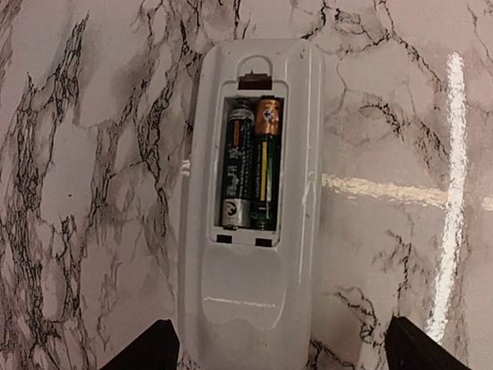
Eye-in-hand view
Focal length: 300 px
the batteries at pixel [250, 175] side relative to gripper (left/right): left
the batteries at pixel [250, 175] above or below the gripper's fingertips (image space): above
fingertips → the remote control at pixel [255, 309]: 0.013 m
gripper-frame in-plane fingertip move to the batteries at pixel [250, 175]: left by 0.010 m, then up by 0.047 m
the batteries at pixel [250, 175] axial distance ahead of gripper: 0.030 m
